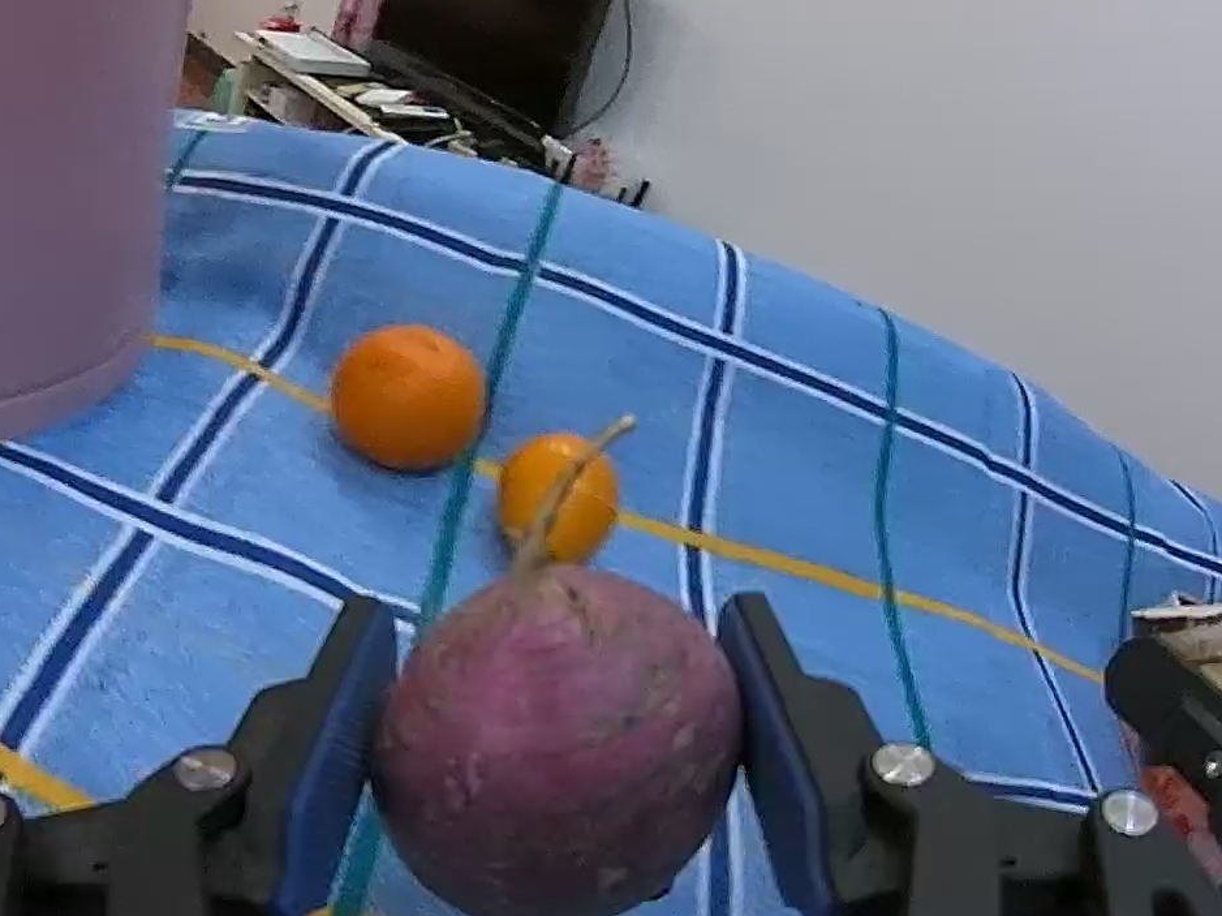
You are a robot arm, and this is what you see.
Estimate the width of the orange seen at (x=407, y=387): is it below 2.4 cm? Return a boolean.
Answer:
False
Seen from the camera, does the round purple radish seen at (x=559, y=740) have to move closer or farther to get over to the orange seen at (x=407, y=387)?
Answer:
Farther
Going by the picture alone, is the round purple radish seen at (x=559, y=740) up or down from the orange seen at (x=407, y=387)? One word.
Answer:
Down
